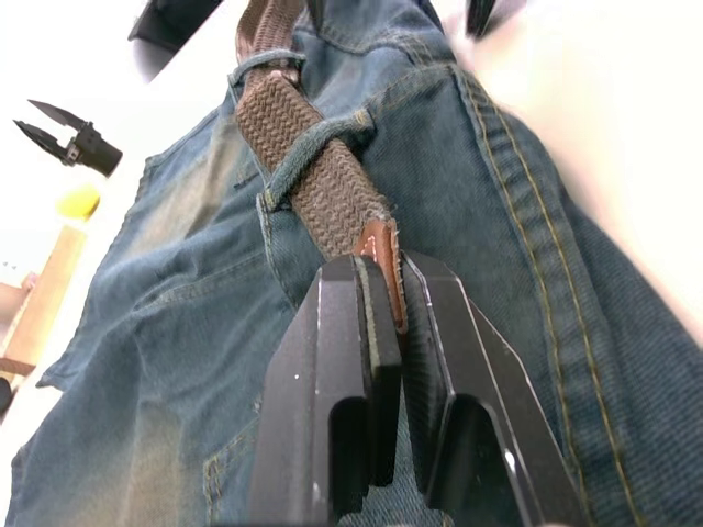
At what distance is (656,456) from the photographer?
3.21 inches

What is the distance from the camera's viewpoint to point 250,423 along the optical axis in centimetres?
17.5

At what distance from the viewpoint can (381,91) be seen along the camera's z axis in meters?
0.156

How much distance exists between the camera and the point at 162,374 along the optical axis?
9.30 inches

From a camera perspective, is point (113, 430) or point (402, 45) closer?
point (402, 45)

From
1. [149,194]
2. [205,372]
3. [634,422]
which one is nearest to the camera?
[634,422]

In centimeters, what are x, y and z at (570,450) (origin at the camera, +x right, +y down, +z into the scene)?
(4.6, 3.9, 8.8)

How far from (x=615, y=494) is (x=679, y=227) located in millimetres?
61

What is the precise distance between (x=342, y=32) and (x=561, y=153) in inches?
6.09

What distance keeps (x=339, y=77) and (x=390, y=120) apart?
7.0cm

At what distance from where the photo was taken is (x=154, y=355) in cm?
24.8

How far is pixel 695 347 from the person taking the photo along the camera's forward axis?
87 mm

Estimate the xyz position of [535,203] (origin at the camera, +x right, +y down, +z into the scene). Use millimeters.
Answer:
(52, -16, 119)

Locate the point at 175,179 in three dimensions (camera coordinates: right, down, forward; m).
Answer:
(-0.164, -0.078, 0.405)

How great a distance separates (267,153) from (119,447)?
0.189 meters

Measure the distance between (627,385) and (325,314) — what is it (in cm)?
6.8

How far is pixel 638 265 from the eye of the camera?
0.327ft

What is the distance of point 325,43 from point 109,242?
0.374 m

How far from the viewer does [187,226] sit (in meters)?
0.315

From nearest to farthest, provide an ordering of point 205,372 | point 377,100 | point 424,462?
point 424,462, point 377,100, point 205,372

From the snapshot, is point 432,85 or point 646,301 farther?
point 432,85

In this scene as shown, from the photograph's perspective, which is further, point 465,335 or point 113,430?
point 113,430

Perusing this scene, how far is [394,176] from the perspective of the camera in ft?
0.486
